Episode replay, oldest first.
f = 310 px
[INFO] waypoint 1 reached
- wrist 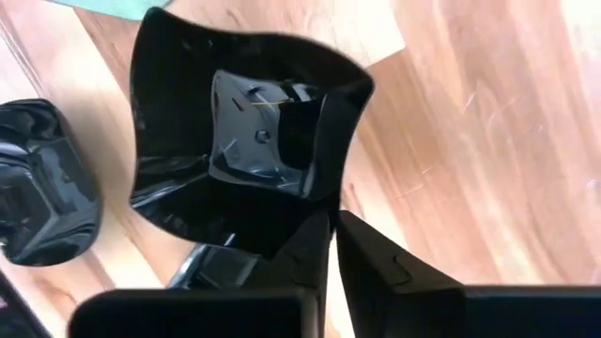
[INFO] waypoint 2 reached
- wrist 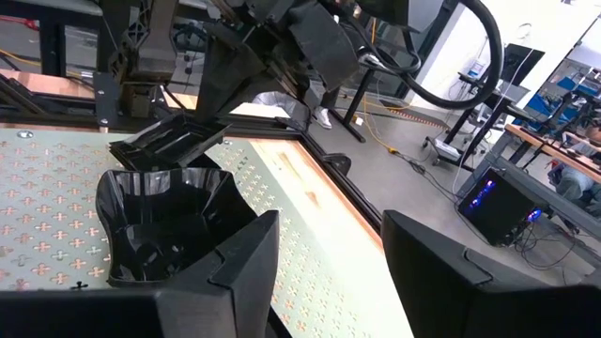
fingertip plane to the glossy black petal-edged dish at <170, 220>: 9.9 centimeters
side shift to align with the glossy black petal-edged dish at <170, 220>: Left: 11.1 centimeters
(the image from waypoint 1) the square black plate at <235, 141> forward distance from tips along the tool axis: 2.8 centimeters
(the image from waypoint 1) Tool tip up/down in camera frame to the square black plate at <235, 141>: Up
